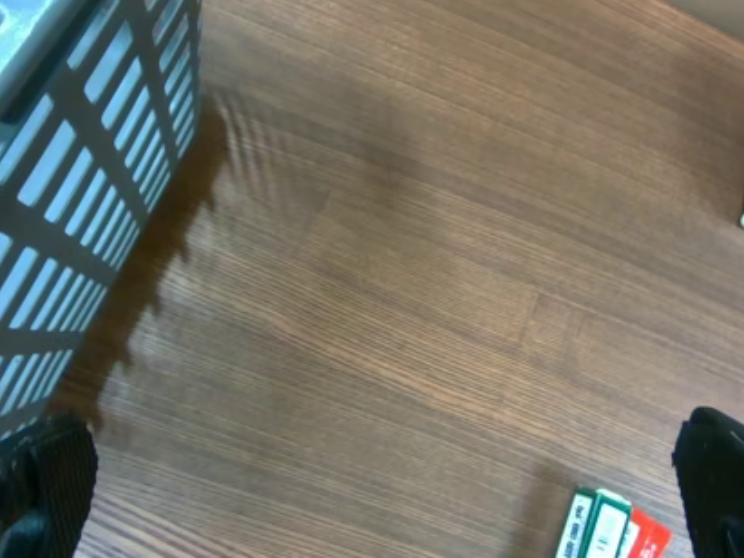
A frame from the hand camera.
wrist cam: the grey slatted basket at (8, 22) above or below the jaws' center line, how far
6.0 centimeters up.
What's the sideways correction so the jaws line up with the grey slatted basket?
7.0 centimeters left.
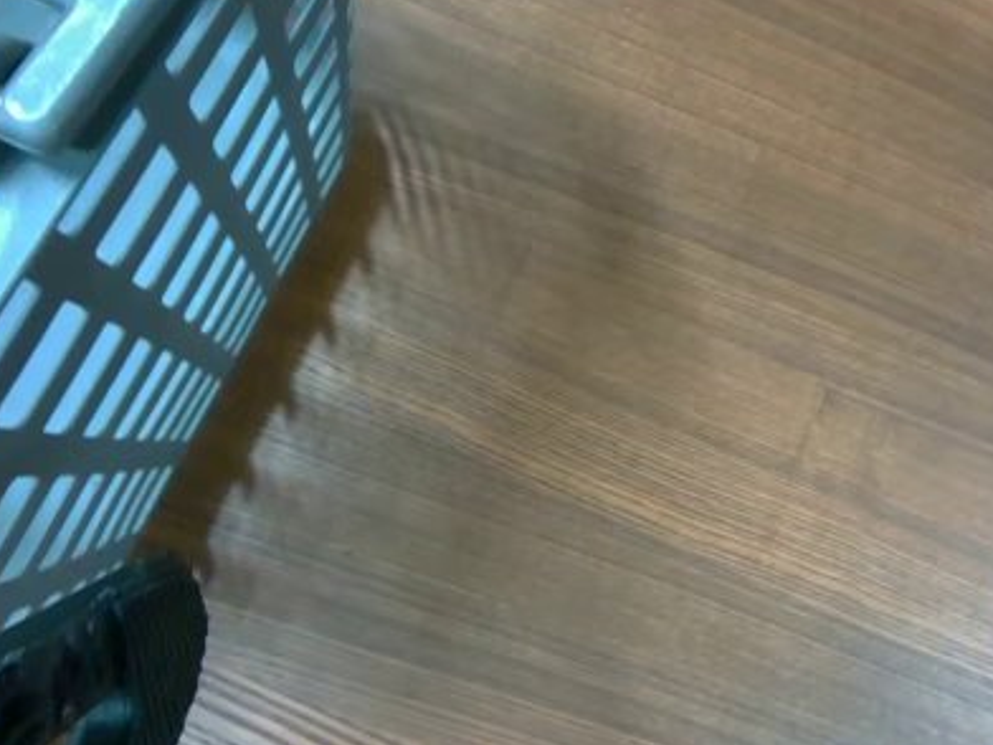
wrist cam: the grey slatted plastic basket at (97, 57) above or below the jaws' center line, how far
5.4 centimeters up.
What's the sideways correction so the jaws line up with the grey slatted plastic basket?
6.7 centimeters left.
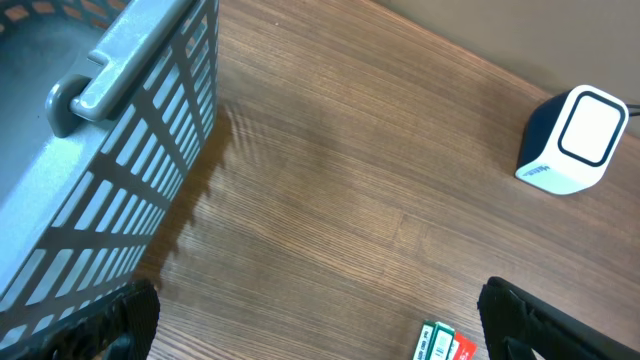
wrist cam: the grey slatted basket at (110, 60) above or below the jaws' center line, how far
6.1 centimeters up.
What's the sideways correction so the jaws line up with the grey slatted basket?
7.0 centimeters left.
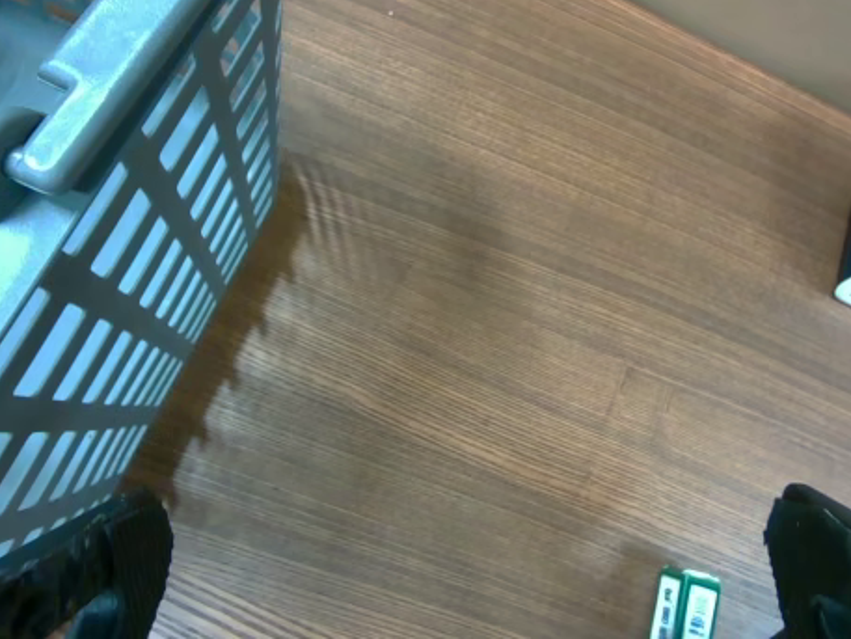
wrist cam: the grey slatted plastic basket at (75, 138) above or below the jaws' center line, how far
5.2 centimeters up.
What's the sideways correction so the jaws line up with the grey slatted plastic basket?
6.9 centimeters left.
